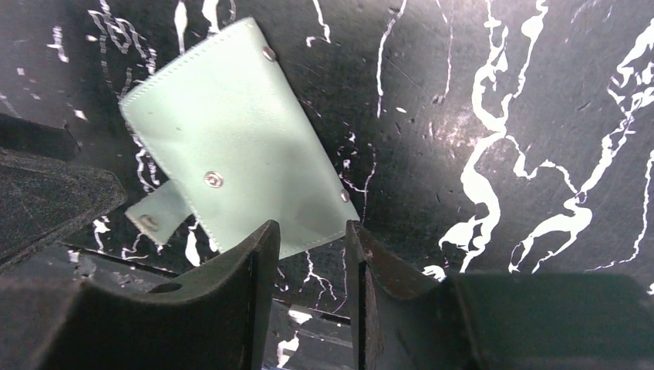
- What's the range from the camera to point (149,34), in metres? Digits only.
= 0.153
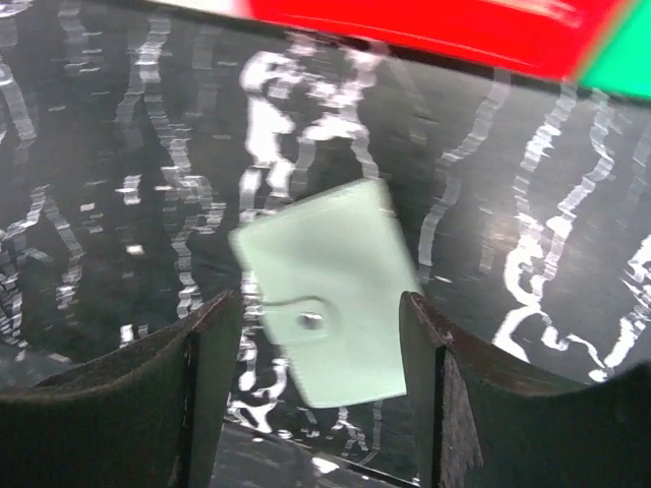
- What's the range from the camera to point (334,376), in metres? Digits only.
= 0.227
